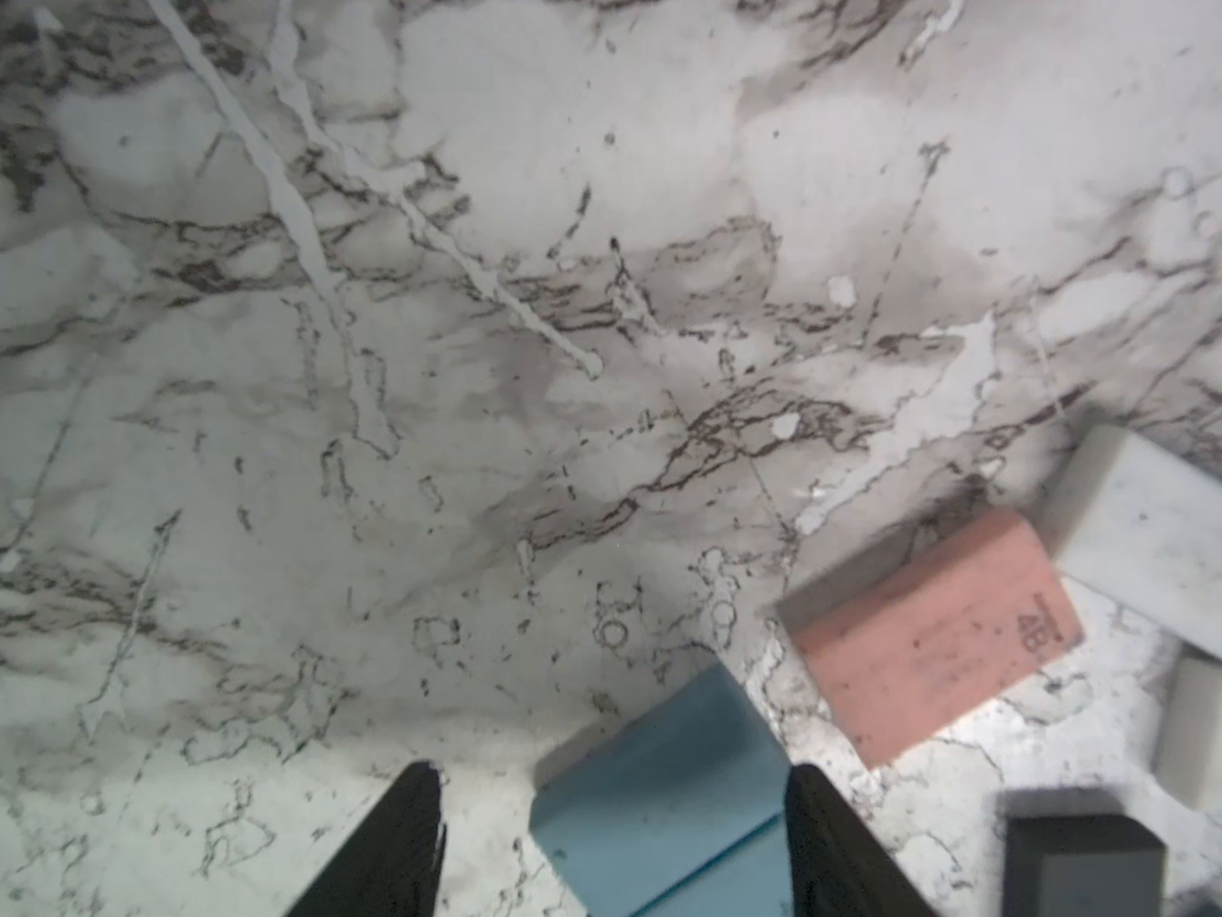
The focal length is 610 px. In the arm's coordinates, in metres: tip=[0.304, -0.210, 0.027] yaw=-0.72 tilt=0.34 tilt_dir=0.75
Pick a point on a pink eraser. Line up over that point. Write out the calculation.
Pink eraser: pixel (931, 630)
Spot straight below the gripper: (599, 732)
Error right in the picture ~ 0.056 m
Error up in the picture ~ 0.020 m
Picture right, in the arm's axes = (cos(yaw), sin(yaw)) = (cos(-0.72), sin(-0.72)) = (0.752, -0.659)
Picture up, in the arm's axes = (-sin(yaw), cos(yaw)) = (0.659, 0.752)
Move = error right * picture right + error up * picture up = 0.056 * (0.752, -0.659) + 0.020 * (0.659, 0.752) = (0.055, -0.022) m
New position = tip + move = (0.304, -0.210) + (0.055, -0.022) = (0.359, -0.232) m
Distance to move = sqrt(0.055**2 + (-0.022)**2) = 0.059 m
Lined up already (within 0.02 m)? 0.059 >= 0.02, so no
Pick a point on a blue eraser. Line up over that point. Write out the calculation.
Blue eraser: pixel (655, 799)
Spot straight below the gripper: (599, 732)
Error right in the picture ~ 0.010 m
Error up in the picture ~ -0.008 m
Picture right, in the arm's axes = (cos(yaw), sin(yaw)) = (cos(-0.72), sin(-0.72)) = (0.752, -0.659)
Picture up, in the arm's axes = (-sin(yaw), cos(yaw)) = (0.659, 0.752)
Move = error right * picture right + error up * picture up = 0.010 * (0.752, -0.659) + (-0.008) * (0.659, 0.752) = (0.002, -0.013) m
New position = tip + move = (0.304, -0.210) + (0.002, -0.013) = (0.306, -0.223) m
Distance to move = sqrt(0.002**2 + (-0.013)**2) = 0.013 m
Lined up already (within 0.02 m)? 0.013 < 0.02, so yes
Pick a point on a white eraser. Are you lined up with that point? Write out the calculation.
White eraser: pixel (1187, 543)
Spot straight below the gripper: (599, 732)
Error right in the picture ~ 0.097 m
Error up in the picture ~ 0.033 m
Picture right, in the arm's axes = (cos(yaw), sin(yaw)) = (cos(-0.72), sin(-0.72)) = (0.752, -0.659)
Picture up, in the arm's axes = (-sin(yaw), cos(yaw)) = (0.659, 0.752)
Move = error right * picture right + error up * picture up = 0.097 * (0.752, -0.659) + 0.033 * (0.659, 0.752) = (0.095, -0.039) m
New position = tip + move = (0.304, -0.210) + (0.095, -0.039) = (0.399, -0.249) m
Distance to move = sqrt(0.095**2 + (-0.039)**2) = 0.103 m
Lined up (within 0.02 m)? 0.103 >= 0.02, so no
